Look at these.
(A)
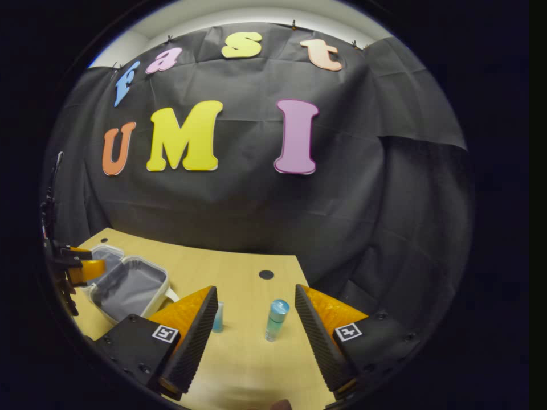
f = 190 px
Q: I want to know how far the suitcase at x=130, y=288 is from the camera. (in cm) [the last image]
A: Looks like 38.9 cm.
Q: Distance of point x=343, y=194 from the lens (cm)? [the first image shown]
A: It's 76.5 cm away.
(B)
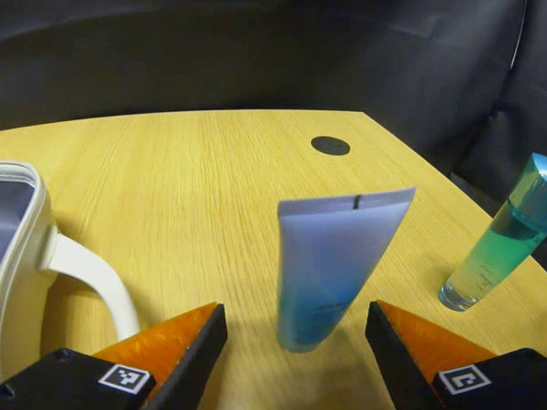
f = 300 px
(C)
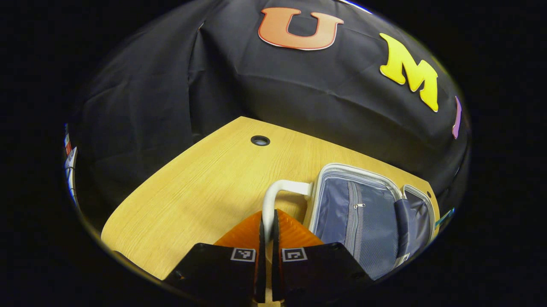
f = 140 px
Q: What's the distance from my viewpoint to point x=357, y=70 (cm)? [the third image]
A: Close to 25.6 cm.
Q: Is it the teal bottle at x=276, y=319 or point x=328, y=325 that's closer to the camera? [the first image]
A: That would be point x=328, y=325.
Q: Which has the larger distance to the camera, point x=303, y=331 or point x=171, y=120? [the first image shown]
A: Point x=171, y=120 lies farther out.
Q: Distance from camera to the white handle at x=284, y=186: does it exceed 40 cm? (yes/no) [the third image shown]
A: No.
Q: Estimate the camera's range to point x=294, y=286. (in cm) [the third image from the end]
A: It's roughly 55.1 cm from the lens.
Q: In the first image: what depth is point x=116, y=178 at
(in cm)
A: Point x=116, y=178 sits about 64.3 cm away.
